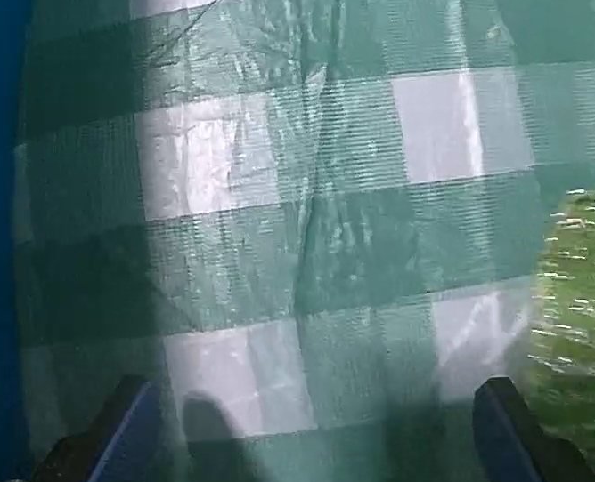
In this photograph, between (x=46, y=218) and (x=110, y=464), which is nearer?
(x=110, y=464)

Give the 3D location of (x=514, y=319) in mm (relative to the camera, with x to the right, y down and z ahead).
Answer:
(60, 22, 144)

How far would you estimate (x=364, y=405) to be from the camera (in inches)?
5.68

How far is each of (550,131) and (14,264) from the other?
0.16 m

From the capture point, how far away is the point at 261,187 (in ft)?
0.49

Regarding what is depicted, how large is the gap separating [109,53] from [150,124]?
2.8 cm

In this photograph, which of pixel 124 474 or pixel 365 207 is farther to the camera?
pixel 365 207

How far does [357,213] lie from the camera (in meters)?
0.15

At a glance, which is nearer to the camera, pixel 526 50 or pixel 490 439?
pixel 490 439

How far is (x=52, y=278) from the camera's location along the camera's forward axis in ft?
0.49

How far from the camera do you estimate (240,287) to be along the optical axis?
0.15 meters

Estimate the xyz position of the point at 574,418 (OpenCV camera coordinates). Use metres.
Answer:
(0.082, 0.053, 0.142)

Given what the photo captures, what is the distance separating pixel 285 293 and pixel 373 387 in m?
0.04

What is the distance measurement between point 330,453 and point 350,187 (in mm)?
74

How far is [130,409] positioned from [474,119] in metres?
0.12

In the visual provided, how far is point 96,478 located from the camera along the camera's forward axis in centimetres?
8.1

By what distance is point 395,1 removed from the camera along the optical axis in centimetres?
15.0

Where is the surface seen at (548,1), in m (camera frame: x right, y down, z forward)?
(0.079, -0.076, 0.149)

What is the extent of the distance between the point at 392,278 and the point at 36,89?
121 mm

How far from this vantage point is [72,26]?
0.505 ft

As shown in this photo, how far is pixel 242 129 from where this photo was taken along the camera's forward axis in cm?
15.0
